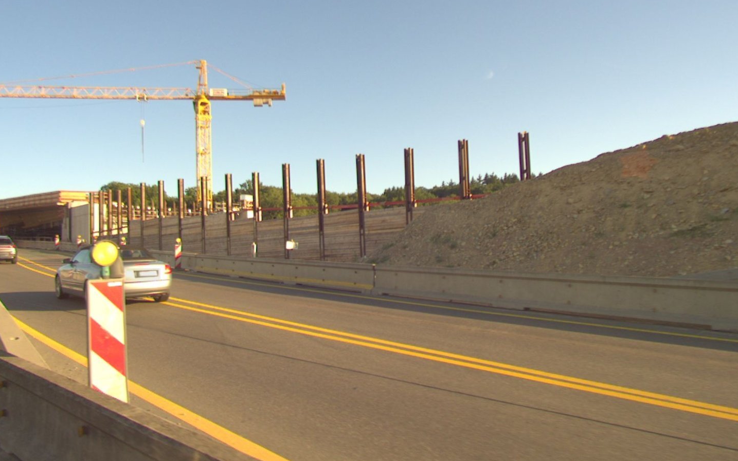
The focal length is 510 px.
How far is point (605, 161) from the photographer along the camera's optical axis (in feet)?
59.4

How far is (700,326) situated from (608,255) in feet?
17.6

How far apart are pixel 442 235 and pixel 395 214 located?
322 inches

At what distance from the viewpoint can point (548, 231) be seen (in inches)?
641

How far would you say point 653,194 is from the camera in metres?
15.6

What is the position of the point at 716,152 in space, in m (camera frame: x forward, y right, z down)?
(15.94, 10.48, -2.29)

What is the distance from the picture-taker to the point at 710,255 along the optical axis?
12.6 m

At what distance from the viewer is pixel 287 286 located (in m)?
16.8

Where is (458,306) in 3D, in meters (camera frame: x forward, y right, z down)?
(11.71, 2.02, 1.68)

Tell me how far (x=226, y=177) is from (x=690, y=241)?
29.9 metres

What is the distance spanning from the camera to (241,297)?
13.2 metres

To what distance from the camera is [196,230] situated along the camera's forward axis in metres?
38.6

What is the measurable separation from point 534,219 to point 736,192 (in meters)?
5.37

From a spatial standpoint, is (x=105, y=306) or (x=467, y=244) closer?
(x=105, y=306)

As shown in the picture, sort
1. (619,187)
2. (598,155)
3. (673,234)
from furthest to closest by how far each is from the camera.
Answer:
1. (598,155)
2. (619,187)
3. (673,234)

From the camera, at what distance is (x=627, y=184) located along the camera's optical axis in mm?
16607

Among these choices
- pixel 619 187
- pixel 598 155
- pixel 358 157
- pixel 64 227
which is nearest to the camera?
pixel 619 187

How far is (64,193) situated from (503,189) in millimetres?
52323

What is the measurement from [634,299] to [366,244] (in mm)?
19448

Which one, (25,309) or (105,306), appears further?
(25,309)

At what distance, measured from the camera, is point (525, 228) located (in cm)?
1704

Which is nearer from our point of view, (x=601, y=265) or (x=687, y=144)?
(x=601, y=265)

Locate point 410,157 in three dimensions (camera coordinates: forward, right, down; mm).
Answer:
(26837, 2112, -3698)
